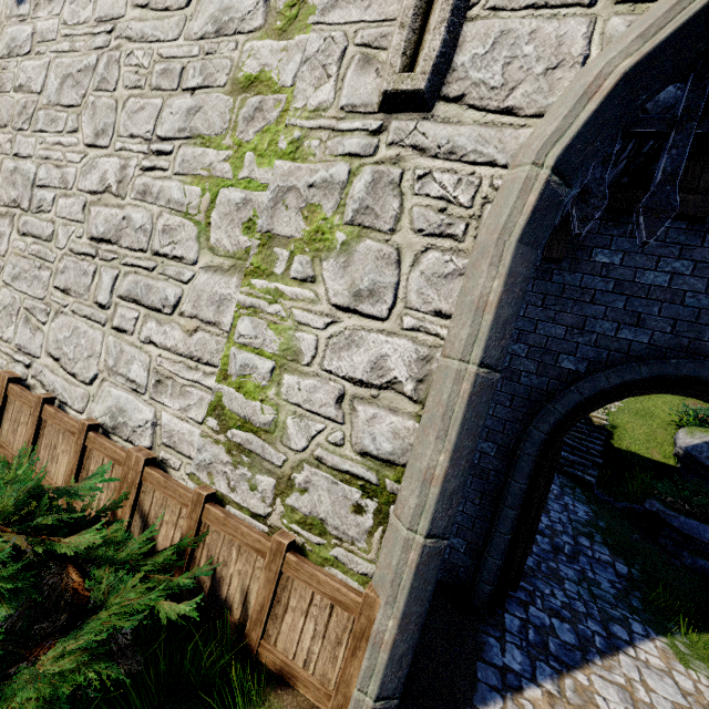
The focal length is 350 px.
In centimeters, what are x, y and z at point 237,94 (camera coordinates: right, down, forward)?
(-134, -297, 405)

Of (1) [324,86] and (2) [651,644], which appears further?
(2) [651,644]

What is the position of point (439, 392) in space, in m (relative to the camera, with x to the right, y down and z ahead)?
(0.66, 0.30, 2.76)

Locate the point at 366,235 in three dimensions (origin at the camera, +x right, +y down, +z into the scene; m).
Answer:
(0.11, -1.10, 3.27)

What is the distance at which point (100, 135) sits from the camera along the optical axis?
5004 mm

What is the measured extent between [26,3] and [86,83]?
2769 mm

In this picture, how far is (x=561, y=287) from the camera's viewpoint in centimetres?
487

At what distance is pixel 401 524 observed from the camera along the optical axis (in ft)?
9.14

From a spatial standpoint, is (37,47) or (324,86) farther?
(37,47)

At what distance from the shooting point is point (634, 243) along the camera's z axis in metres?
4.58

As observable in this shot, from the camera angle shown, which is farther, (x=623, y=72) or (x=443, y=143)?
(x=443, y=143)

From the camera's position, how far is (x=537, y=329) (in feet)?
16.2

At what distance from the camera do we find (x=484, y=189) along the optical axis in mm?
2889

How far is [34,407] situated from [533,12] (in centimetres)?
695

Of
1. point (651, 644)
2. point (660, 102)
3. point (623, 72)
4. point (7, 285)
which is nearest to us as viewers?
point (623, 72)

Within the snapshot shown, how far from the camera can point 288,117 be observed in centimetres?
371

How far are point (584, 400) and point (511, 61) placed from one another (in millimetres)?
3757

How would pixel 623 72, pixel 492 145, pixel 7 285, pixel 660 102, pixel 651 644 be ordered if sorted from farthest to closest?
1. pixel 7 285
2. pixel 651 644
3. pixel 660 102
4. pixel 492 145
5. pixel 623 72

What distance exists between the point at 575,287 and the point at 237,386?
4529mm

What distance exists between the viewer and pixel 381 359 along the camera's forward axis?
10.3 feet

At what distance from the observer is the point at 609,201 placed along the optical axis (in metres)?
4.49

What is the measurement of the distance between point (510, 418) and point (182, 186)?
5239mm

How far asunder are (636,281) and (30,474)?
698cm
